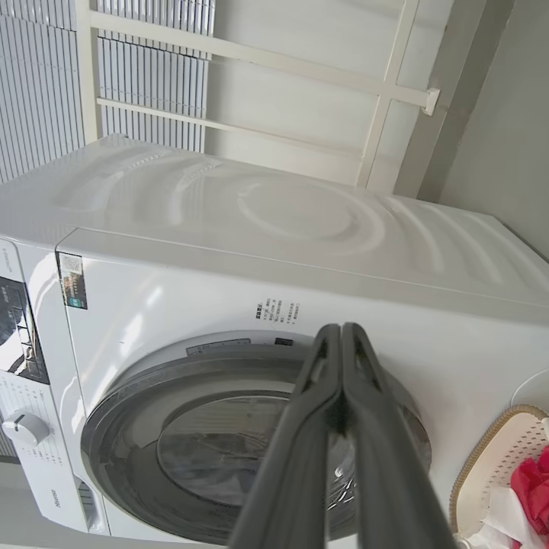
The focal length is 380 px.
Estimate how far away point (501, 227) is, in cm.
87.7
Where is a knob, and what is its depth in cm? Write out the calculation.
Pixel: (26, 428)
Endpoints: (11, 414), (39, 442)
Span in pixels = sqrt((39 - 11)**2 + (442 - 414)**2) = 40 px
Physical span ~ 6.4 cm
Depth = focal length * physical span / span in pixels = 380 * 6.4 / 40 = 60.8 cm
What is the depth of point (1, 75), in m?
1.15
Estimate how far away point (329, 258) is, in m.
0.54
